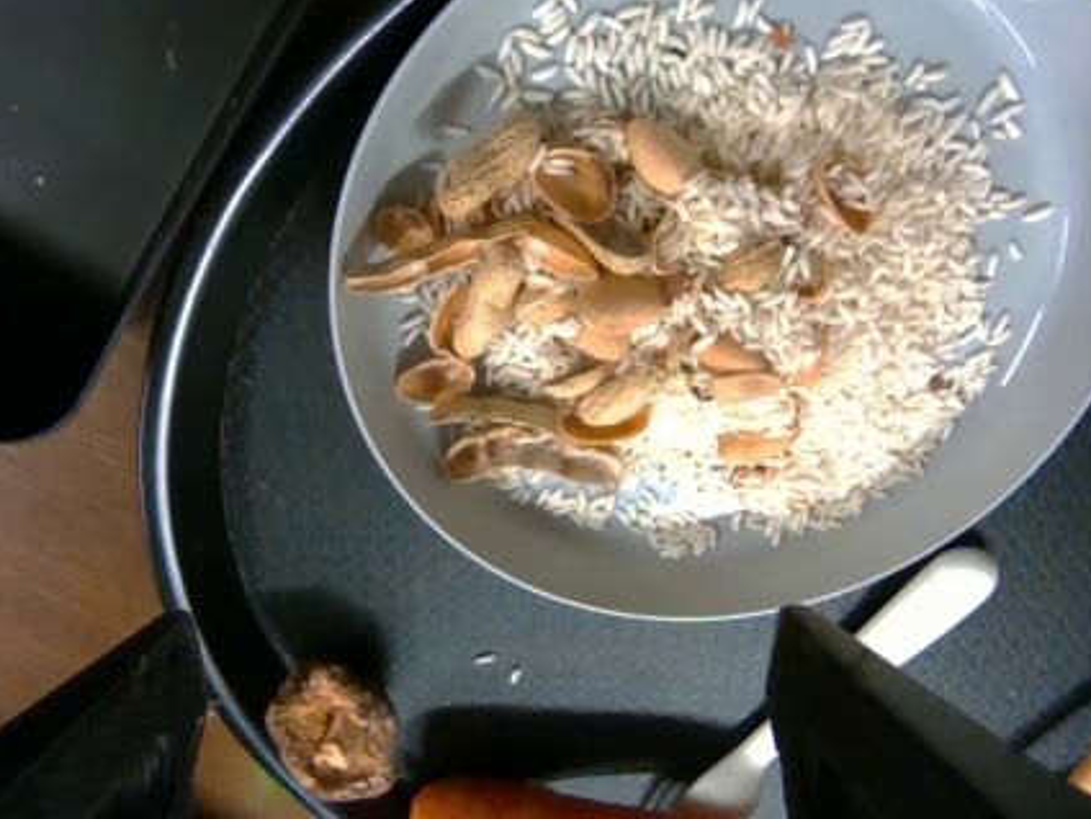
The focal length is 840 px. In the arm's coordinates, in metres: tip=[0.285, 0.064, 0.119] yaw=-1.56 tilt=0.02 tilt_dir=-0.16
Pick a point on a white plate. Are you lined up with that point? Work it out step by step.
White plate: pixel (1058, 230)
Going straight down, the gripper lands at: (489, 302)
Error right in the image ≈ 0.136 m
Error up in the image ≈ 0.017 m
Image right, in the arm's axes = (cos(yaw), sin(yaw)) = (cos(-1.56), sin(-1.56)) = (0.011, -1.000)
Image up, in the arm's axes = (-sin(yaw), cos(yaw)) = (1.000, 0.011)
Move = error right * image right + error up * image up = 0.136 * (0.011, -1.000) + 0.017 * (1.000, 0.011) = (0.018, -0.136) m
New position = tip + move = (0.285, 0.064) + (0.018, -0.136) = (0.303, -0.072) m
Length of the move = sqrt(0.018^2 + (-0.136)^2) = 0.137 m
Lined up (within 0.02 m)? 0.137 >= 0.02, so no
